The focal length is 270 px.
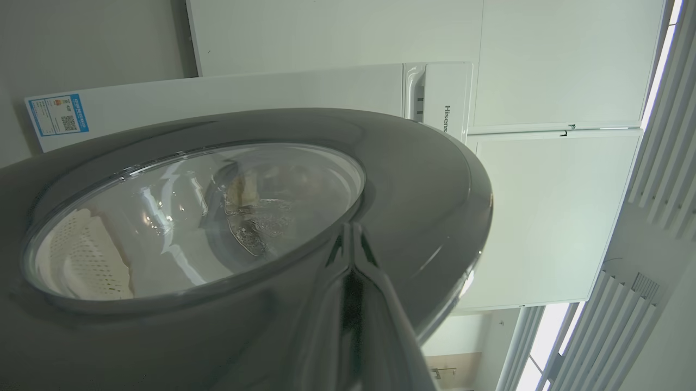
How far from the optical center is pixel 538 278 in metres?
1.132

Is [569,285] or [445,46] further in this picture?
[569,285]

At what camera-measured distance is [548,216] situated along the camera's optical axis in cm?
102.5

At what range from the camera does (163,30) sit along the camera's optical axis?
79.5 centimetres

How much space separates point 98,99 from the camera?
375 millimetres

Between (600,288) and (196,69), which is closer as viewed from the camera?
(196,69)

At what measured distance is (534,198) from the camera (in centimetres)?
99.6

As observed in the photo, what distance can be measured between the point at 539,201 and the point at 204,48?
127.6cm

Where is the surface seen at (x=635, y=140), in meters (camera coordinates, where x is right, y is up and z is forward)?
(1.058, 0.177, 0.928)

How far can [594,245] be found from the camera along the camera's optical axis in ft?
3.548

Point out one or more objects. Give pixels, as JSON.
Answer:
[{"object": "washing machine door", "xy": [424, 180]}, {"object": "glass window", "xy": [206, 212]}]

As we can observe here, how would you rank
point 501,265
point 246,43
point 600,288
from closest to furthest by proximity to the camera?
point 246,43
point 501,265
point 600,288

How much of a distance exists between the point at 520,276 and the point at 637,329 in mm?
1017

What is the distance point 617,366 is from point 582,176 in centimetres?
145.5

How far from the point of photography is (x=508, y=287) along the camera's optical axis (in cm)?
114.5

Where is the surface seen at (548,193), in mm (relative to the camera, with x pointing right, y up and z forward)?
(761, -18, 992)

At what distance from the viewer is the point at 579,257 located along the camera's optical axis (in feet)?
3.612

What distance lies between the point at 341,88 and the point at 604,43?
0.988m
